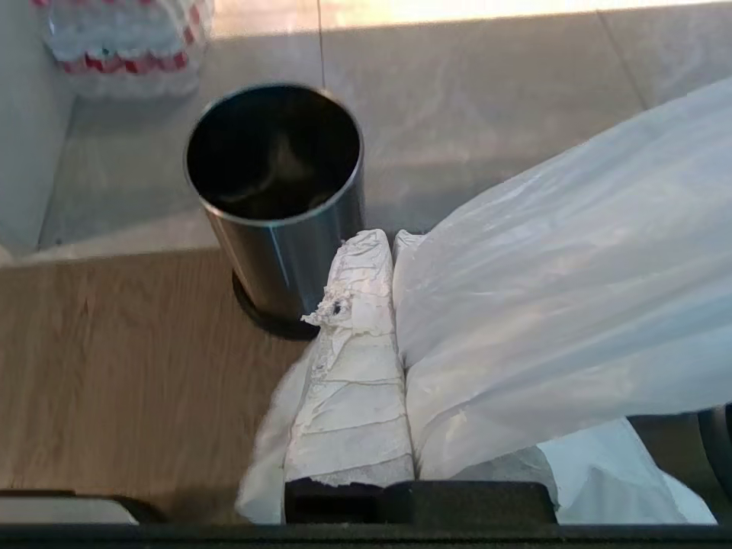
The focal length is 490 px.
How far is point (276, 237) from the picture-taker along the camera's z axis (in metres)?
0.521

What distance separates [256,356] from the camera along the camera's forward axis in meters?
0.751

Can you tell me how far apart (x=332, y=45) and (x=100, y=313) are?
2.387 ft

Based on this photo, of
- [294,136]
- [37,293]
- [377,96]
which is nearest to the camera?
[294,136]

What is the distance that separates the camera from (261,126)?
62.9 cm

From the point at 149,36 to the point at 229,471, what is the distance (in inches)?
30.16

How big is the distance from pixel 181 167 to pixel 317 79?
1.103ft

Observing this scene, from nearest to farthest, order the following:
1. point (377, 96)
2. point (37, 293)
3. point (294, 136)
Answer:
point (294, 136), point (37, 293), point (377, 96)

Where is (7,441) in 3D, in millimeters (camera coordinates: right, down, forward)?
(-523, 244, 692)

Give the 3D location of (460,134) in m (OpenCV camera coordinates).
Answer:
(0.179, -0.266, 0.952)

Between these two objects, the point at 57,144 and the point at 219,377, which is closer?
the point at 219,377

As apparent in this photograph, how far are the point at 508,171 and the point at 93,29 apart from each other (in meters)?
0.794

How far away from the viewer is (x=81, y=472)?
675 millimetres

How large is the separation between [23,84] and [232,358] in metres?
0.607

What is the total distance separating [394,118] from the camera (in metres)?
0.970

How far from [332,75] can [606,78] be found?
563mm

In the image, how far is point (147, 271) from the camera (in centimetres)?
81.6

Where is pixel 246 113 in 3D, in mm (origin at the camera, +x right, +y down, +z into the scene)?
(-148, -198, 606)

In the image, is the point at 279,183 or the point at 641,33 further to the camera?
the point at 641,33

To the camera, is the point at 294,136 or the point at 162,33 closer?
the point at 294,136

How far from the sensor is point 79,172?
0.913m

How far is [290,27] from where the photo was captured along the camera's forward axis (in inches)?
43.41

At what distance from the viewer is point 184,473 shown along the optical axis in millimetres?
674
